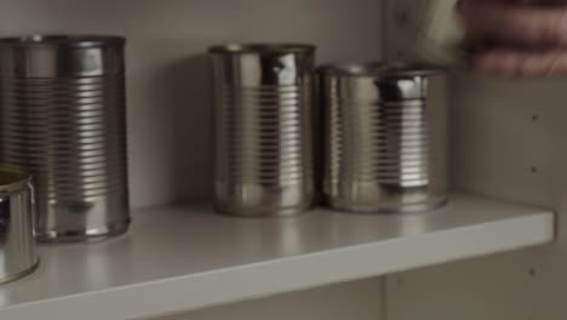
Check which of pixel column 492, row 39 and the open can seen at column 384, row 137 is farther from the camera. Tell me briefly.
My answer is the open can seen at column 384, row 137.
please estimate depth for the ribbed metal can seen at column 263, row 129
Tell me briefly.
Approximately 1.039 m.
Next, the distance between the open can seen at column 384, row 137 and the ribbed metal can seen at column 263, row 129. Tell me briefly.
It's about 0.082 m.
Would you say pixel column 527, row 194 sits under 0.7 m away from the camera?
no
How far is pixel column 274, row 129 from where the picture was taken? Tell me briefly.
Around 1.040 m.
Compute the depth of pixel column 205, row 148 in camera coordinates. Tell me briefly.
Close to 1.108 m.
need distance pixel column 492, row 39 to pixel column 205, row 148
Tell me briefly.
Estimated: 0.382 m.
